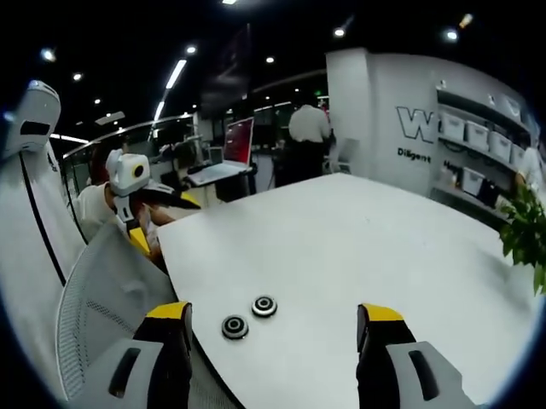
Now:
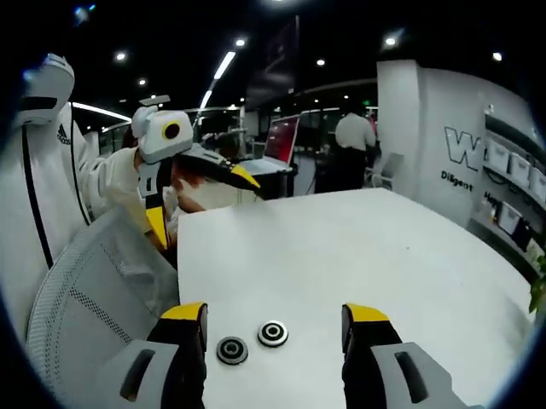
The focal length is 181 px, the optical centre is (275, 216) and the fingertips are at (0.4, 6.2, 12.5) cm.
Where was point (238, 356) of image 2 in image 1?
[240, 330]
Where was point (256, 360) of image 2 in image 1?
[254, 333]
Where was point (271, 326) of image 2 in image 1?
[262, 299]
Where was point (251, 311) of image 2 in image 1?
[241, 292]
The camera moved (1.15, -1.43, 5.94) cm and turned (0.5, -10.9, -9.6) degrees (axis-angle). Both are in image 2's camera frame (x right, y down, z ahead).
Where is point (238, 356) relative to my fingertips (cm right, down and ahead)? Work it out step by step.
Same point in image 1: (240, 330)
Lens distortion: too large to triangulate
Depth ≈ 17.5 cm
Right of the camera ≈ -4.7 cm
Down from the camera ≈ 17.9 cm
Offset = (right, down, depth) - fingertips = (-4.7, 17.9, 17.5) - (0.4, 6.2, 12.5) = (-5.1, 11.7, 5.0) cm
Would the fingertips close on that exact spot? no
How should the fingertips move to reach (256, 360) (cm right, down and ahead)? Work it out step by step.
Same point in image 1: (254, 333)
Lens distortion: too large to triangulate
Depth ≈ 18.5 cm
Right of the camera ≈ -2.6 cm
Down from the camera ≈ 19.5 cm
Offset = (right, down, depth) - fingertips = (-2.6, 19.5, 18.5) - (0.4, 6.2, 12.5) = (-3.0, 13.3, 6.0) cm
Would the fingertips close on that exact spot? no
